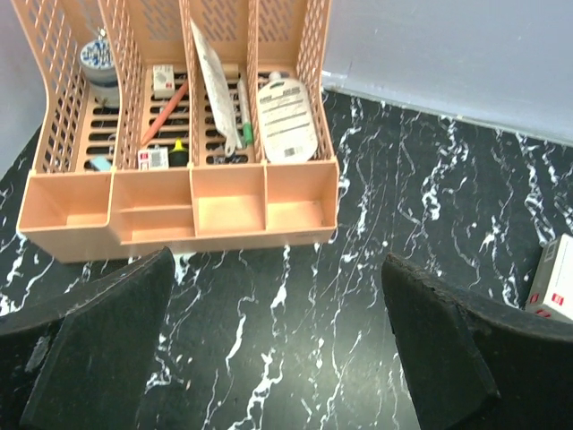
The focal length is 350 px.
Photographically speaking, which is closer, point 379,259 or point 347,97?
point 379,259

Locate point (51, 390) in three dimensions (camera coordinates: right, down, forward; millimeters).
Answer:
(-47, 36, 72)

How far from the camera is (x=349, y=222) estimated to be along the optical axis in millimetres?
464

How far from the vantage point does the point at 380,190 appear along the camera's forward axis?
493 millimetres

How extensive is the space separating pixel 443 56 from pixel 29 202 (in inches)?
22.59

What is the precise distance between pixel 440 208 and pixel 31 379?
504 millimetres

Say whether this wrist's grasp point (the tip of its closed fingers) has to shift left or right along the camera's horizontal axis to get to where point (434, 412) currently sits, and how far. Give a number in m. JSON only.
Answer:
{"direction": "right", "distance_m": 0.046}

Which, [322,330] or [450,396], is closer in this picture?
[450,396]

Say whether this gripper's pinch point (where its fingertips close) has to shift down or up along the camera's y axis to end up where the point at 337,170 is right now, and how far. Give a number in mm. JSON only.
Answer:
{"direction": "up", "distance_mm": 71}

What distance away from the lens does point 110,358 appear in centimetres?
9.6

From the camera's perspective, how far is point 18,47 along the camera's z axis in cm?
45.9

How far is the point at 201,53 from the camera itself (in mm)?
456

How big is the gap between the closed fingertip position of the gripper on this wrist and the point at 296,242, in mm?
287

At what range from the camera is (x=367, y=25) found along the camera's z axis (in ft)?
1.67

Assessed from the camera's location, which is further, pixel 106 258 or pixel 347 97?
pixel 347 97

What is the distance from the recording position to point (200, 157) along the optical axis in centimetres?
48.2

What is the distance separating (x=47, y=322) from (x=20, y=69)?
542 mm

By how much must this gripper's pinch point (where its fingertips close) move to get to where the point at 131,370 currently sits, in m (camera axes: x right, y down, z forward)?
(-0.045, 0.029, -0.040)

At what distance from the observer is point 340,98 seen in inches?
22.43

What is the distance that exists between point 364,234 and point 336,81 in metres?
0.28

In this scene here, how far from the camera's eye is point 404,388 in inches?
14.80

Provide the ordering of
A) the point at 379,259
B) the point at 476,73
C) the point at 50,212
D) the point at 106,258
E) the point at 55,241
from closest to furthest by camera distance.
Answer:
the point at 55,241
the point at 50,212
the point at 106,258
the point at 379,259
the point at 476,73

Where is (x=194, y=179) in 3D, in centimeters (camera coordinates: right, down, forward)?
(-9.4, -4.1, 38.7)

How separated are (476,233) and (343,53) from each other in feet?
1.10

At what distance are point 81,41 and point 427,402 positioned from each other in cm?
58.2

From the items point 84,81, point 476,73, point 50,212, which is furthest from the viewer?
point 476,73

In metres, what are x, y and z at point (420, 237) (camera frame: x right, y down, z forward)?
(0.185, 0.027, 0.463)
